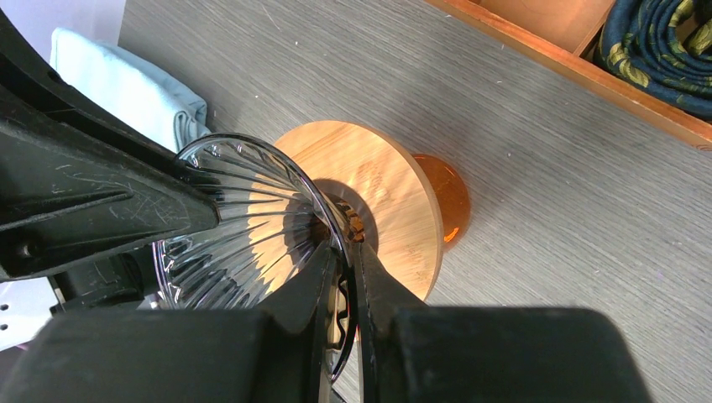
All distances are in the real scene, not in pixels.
dist point x=501, y=263 to point x=487, y=44: 16.8 centimeters
line length point x=484, y=159 to point x=433, y=200: 13.7 centimeters
viewer distance to point x=484, y=159: 28.2 centimeters
z offset point x=449, y=134 from point x=77, y=256: 14.6 centimeters
camera range to point x=501, y=263: 28.8 centimeters
sensor-to-point x=433, y=200 distance: 16.7 centimeters
point x=607, y=264 depth: 25.1 centimeters
